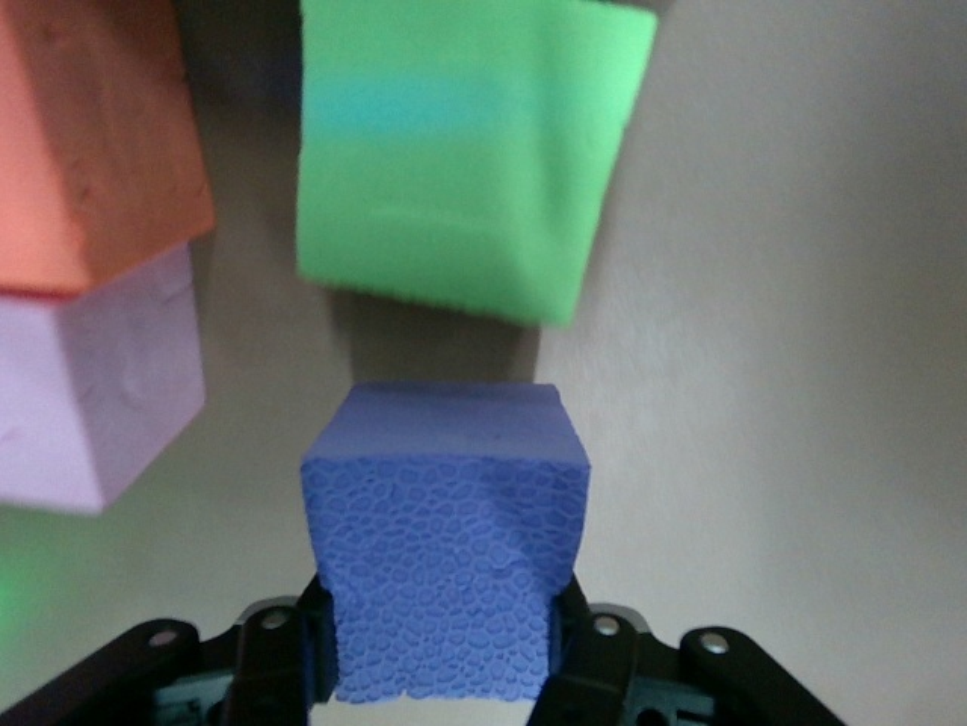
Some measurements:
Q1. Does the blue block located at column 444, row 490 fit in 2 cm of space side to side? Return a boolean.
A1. False

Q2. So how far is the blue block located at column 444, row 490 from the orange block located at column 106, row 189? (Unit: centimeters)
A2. 10.1

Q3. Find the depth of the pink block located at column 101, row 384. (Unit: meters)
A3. 0.151

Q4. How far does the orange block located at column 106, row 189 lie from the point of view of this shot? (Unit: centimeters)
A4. 12.9

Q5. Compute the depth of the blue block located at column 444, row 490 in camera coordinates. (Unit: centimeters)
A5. 11.6

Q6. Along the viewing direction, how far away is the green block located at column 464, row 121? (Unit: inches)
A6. 4.1

